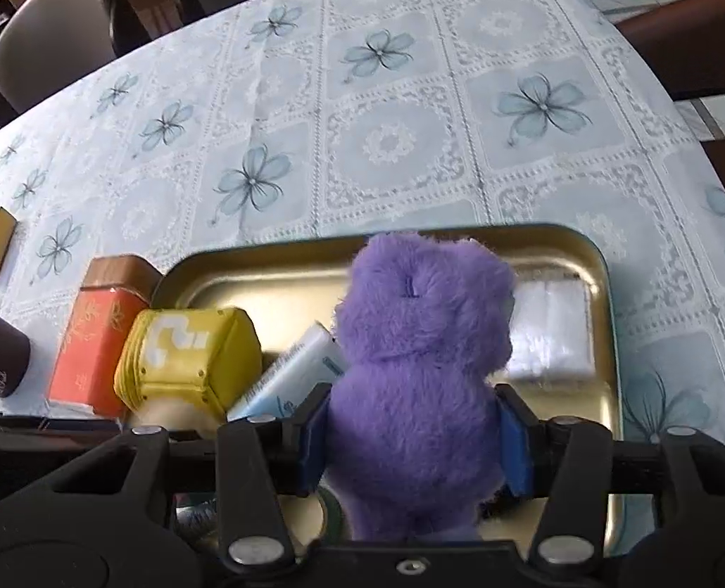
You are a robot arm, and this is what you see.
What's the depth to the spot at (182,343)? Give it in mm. approx. 294 mm
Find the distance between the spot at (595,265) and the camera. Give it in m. approx. 0.281 m
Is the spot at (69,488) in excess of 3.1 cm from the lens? yes
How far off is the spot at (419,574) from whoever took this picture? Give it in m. approx. 0.055 m
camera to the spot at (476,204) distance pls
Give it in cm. approx. 36.0 cm
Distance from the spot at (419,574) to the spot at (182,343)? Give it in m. approx. 0.263 m
